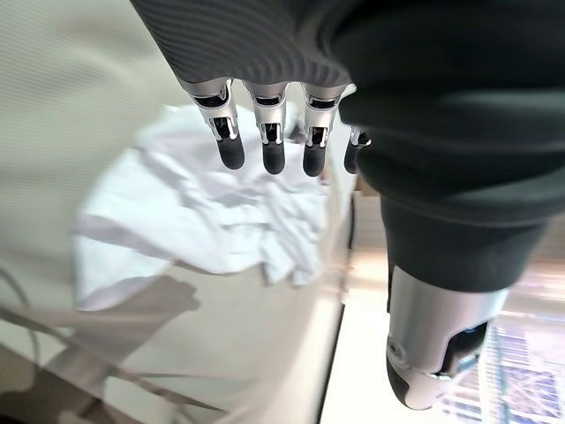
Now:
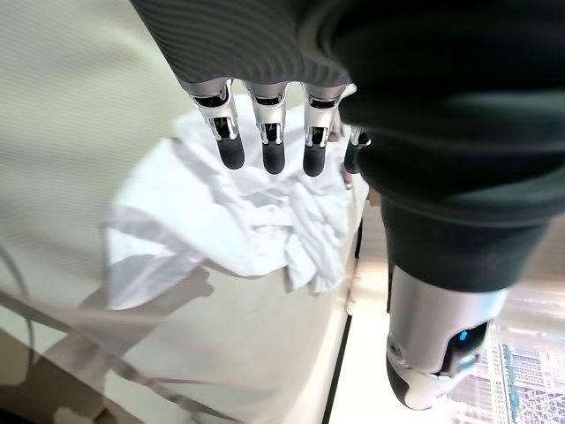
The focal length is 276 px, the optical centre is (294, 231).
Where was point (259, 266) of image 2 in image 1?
[233, 263]
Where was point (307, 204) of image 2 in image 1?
[282, 202]
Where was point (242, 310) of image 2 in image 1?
[220, 306]
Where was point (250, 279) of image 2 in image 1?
[224, 276]
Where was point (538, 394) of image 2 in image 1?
[525, 372]
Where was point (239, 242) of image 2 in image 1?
[210, 242]
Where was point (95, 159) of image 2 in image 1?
[60, 171]
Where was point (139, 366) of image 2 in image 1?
[123, 363]
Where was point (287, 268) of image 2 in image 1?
[263, 263]
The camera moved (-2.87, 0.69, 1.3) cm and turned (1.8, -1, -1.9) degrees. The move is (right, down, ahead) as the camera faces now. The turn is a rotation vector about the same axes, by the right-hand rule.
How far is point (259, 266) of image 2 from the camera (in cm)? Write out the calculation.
Same point in image 1: (233, 263)
Lens distortion: small
With the camera's turn undone = (233, 263) rotated by (-1.8, 1, 1.9) degrees = (237, 270)
Disparity in x = 237 - 259 = -22 px
Pixels from centre = 237 - 294 = -57 px
Depth = (focal length · move right - pixels from centre · move ahead) / disparity = (276 · (-2.87) - (-57) · 1.3) / (-22) = (-792.12 - (-74.1)) / (-22) = -718.02 / (-22) = 32.6 cm
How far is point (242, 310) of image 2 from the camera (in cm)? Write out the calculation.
Same point in image 1: (220, 306)
Lens distortion: small
With the camera's turn undone = (220, 306) rotated by (-1.8, 1, 1.9) degrees = (222, 313)
Disparity in x = 222 - 242 = -20 px
Pixels from centre = 222 - 294 = -72 px
Depth = (focal length · move right - pixels from centre · move ahead) / disparity = (276 · (-2.87) - (-72) · 1.3) / (-20) = (-792.12 - (-93.6)) / (-20) = -698.52 / (-20) = 34.9 cm
